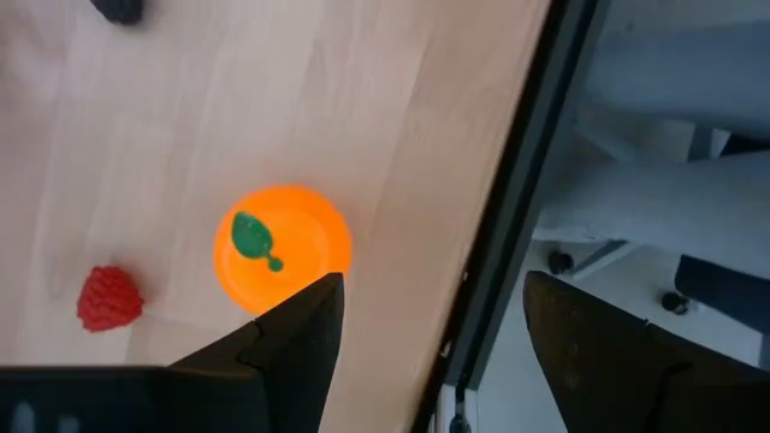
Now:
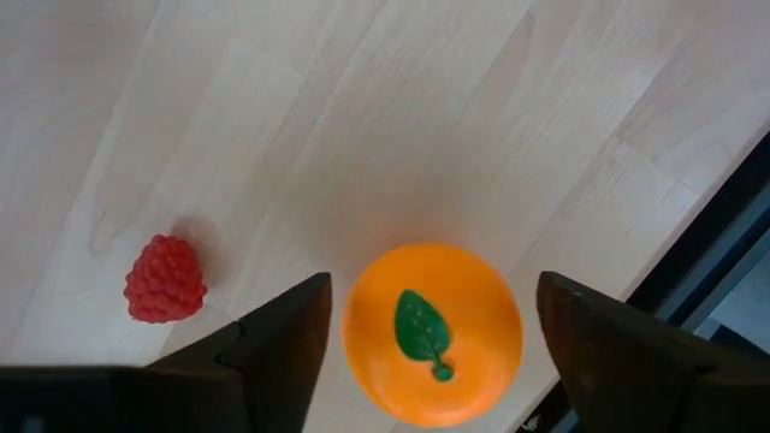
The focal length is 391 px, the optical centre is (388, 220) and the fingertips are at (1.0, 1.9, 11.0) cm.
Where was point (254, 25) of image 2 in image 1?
[129, 100]
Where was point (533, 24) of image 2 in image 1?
[323, 48]
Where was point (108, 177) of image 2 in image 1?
[49, 233]
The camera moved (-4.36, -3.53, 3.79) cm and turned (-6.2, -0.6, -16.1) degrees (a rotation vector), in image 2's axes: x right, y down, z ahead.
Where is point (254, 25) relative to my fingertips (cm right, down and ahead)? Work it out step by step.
In image 1: (129, 100)
Lens distortion: small
With the camera's turn undone = (129, 100) rotated by (6.2, 0.6, 16.1) degrees = (173, -18)
Disparity in x = 173 - 254 = -81 px
Pixels from centre = 173 - 388 = -215 px
Depth = (focal length × move right - pixels from centre × move ahead) / disparity = (391 × (-4.36) - (-215) × 3.79) / (-81) = (-1704.76 - (-814.85)) / (-81) = -889.91 / (-81) = 11.0 cm
Right of the camera = (x - centre x) × depth / focal length = (254 - 388) × 11.0 / 391 = -3.8 cm
Down from the camera = (y - centre y) × depth / focal length = (25 - 220) × 11.0 / 391 = -5.5 cm
Offset = (right, down, depth) - fingertips = (-3.8, -5.5, 11.0) - (1.0, 1.9, 11.0) = (-4.8, -7.4, 0.0) cm
Between the fingers? no
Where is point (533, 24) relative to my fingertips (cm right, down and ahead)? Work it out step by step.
In image 1: (323, 48)
Lens distortion: small
With the camera's turn undone = (323, 48) rotated by (6.2, 0.6, 16.1) degrees = (383, -16)
Disparity in x = 383 - 533 = -150 px
Pixels from centre = 383 - 388 = -5 px
Depth = (focal length × move right - pixels from centre × move ahead) / disparity = (391 × (-4.36) - (-5) × 3.79) / (-150) = (-1704.76 - (-18.95)) / (-150) = -1685.81 / (-150) = 11.2 cm
Right of the camera = (x - centre x) × depth / focal length = (533 - 388) × 11.2 / 391 = 4.2 cm
Down from the camera = (y - centre y) × depth / focal length = (24 - 220) × 11.2 / 391 = -5.6 cm
Offset = (right, down, depth) - fingertips = (4.2, -5.6, 11.2) - (1.0, 1.9, 11.0) = (3.2, -7.5, 0.2) cm
Between the fingers? no
